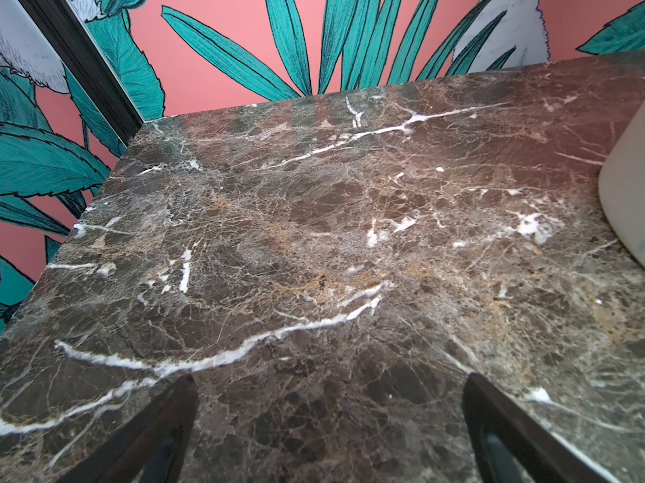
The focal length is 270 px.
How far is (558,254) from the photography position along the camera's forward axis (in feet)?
0.600

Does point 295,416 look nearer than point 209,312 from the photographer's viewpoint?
Yes

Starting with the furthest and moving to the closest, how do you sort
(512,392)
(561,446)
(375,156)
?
(375,156)
(512,392)
(561,446)

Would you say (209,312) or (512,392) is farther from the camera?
(209,312)

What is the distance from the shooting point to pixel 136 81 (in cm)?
37.7

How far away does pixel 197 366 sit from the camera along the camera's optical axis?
0.173m

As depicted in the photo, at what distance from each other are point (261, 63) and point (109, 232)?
271mm

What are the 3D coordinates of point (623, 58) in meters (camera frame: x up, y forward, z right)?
(0.210, 0.318, 0.370)

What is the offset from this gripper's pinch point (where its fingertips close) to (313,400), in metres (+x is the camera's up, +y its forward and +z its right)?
(-0.034, 0.058, -0.006)

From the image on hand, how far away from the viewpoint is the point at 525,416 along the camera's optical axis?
0.072 m

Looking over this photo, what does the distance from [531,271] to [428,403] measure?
109 mm

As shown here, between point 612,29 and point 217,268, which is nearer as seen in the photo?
point 217,268

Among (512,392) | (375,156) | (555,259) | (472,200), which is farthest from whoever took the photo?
(375,156)

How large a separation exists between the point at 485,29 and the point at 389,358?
0.413m

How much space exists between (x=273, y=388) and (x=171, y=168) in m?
0.254

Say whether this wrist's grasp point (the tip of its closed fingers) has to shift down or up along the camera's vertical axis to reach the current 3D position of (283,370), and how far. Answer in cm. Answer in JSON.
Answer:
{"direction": "down", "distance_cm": 2.4}

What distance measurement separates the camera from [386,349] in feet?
0.536

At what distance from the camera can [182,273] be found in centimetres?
21.7

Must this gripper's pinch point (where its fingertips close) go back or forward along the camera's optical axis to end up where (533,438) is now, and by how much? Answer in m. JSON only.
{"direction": "back", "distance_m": 0.030}

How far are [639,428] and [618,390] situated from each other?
0.015m

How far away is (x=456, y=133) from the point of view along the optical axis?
10.81 inches

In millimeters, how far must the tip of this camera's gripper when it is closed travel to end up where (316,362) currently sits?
72

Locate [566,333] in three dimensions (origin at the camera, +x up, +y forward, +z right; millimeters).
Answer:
(-49, 155, 140)

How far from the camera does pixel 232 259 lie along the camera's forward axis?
218 millimetres

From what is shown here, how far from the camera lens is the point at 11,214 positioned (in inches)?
10.62

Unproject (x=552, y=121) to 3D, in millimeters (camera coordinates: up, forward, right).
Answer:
(114, 266, 233)

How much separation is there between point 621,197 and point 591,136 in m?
0.106
